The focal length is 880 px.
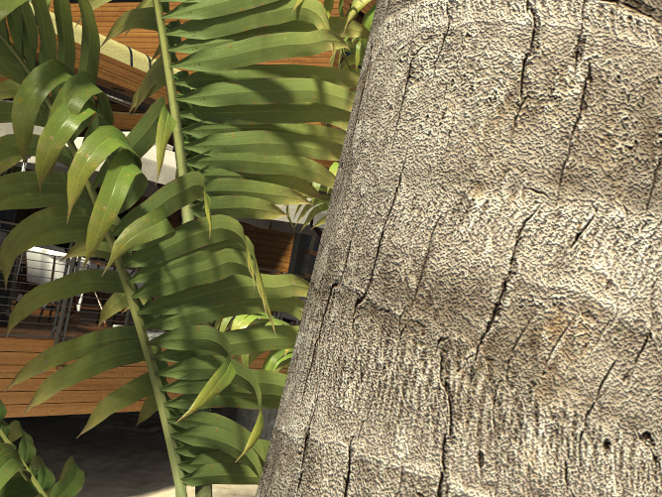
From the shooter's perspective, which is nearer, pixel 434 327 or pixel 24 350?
pixel 434 327

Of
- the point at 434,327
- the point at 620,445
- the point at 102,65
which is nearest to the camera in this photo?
the point at 620,445

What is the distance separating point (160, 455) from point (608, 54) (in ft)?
39.6

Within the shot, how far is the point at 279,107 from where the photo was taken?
7.01 feet

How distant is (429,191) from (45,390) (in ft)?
6.25

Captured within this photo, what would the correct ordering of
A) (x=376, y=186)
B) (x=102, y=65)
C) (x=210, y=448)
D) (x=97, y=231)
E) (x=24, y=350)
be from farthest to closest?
1. (x=102, y=65)
2. (x=24, y=350)
3. (x=210, y=448)
4. (x=97, y=231)
5. (x=376, y=186)

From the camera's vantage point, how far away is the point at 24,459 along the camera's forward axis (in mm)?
2190

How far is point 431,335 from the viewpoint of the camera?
56 cm

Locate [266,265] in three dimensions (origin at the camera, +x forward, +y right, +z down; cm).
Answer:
(1633, -120, 31)

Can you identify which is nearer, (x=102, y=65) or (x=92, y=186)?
(x=92, y=186)

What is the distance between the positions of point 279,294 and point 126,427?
1191 centimetres

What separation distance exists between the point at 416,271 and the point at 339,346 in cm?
8

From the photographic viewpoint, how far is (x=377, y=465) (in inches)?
22.4

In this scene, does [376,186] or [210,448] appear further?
[210,448]

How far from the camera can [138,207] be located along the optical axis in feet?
6.40

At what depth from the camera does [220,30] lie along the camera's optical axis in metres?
2.06

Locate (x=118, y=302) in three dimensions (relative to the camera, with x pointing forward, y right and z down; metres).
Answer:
(2.40, -0.58, 0.14)

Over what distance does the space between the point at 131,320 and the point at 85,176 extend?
34.5 feet

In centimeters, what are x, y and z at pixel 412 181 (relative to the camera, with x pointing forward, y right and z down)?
(60, 6, -5)

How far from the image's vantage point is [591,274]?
0.53 meters

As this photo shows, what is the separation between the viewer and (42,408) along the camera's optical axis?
27.1 ft

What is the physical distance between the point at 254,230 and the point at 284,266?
1.01 meters

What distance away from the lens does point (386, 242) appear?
0.60m
